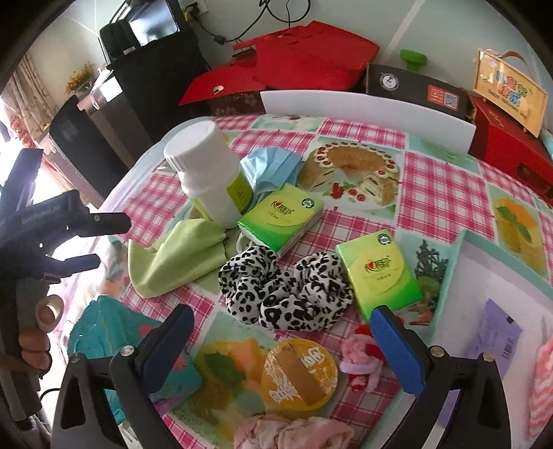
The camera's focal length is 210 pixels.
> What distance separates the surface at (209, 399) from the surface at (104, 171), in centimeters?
70.7
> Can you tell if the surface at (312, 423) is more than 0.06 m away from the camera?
yes
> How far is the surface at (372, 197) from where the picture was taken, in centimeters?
19.7
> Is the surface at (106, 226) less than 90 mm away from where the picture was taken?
no
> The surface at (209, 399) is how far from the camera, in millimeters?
131
